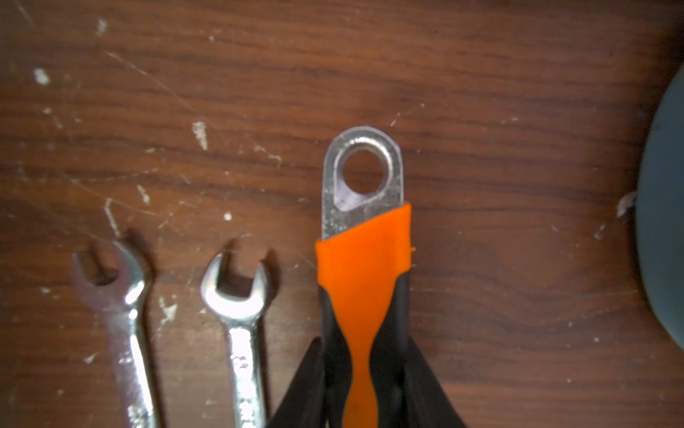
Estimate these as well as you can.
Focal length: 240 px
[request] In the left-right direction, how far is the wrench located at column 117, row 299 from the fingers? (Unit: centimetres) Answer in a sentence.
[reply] Lining my fingers up with the wrench located at column 117, row 299 takes a sideways move of 9 centimetres left.
